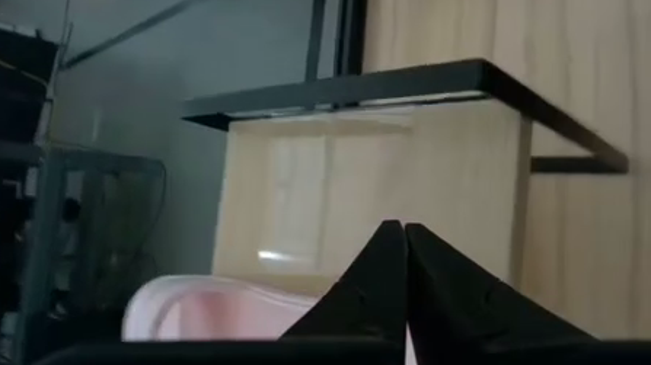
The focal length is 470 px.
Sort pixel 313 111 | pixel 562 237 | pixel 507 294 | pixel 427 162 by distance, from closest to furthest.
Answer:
pixel 507 294, pixel 427 162, pixel 313 111, pixel 562 237

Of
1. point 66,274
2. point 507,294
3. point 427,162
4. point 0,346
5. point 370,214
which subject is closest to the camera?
point 507,294

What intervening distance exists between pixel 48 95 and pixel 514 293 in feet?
15.89

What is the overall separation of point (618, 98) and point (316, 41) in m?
1.65

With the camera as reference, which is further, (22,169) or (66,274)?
(66,274)

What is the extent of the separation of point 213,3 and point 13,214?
4.579 feet

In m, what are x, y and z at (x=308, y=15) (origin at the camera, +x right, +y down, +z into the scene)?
(-0.068, -0.674, 1.880)

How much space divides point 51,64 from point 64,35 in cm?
28.1

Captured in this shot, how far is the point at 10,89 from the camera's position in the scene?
4.00 metres

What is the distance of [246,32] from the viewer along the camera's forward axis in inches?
86.31

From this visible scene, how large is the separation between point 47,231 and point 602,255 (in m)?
2.47

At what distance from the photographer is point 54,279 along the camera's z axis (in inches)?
89.90

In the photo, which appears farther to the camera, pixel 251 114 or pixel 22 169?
pixel 22 169

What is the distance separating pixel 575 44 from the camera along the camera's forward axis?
0.29m

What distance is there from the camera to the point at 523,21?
1.056 feet

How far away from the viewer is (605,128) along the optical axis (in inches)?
10.85

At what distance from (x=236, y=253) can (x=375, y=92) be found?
0.473ft

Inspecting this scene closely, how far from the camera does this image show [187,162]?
242.5 cm

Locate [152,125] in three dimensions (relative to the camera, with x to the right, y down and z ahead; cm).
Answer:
(-98.9, -32.8, 276.9)

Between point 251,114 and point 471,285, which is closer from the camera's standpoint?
point 471,285

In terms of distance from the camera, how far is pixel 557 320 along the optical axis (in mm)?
61

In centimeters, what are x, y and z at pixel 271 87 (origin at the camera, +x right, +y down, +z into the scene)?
(-2.7, -4.9, 24.2)

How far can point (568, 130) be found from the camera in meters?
0.21
